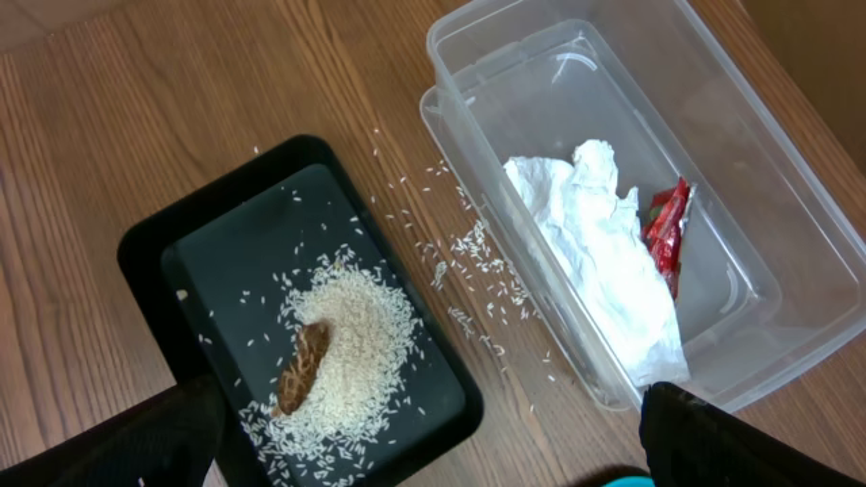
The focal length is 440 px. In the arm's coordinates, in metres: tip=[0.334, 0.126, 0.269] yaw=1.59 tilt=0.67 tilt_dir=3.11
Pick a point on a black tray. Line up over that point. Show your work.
Black tray: pixel (209, 249)
Going straight down, the gripper lands at: (416, 355)
Gap right in the image ≈ -0.181 m
Gap up in the image ≈ 0.085 m
Image right, in the arm's axes = (cos(yaw), sin(yaw)) = (cos(1.59), sin(1.59)) = (-0.019, 1.000)
Image up, in the arm's axes = (-sin(yaw), cos(yaw)) = (-1.000, -0.019)
Move = gap right × image right + gap up × image up = -0.181 × (-0.019, 1.000) + 0.085 × (-1.000, -0.019) = (-0.082, -0.183) m
Target = tip + move = (0.334, 0.126) + (-0.082, -0.183) = (0.252, -0.057) m
Length of the move = √((-0.082)² + (-0.183)²) = 0.201 m
Lined up before the move (within 0.02 m)? 0.201 ≥ 0.02, so no
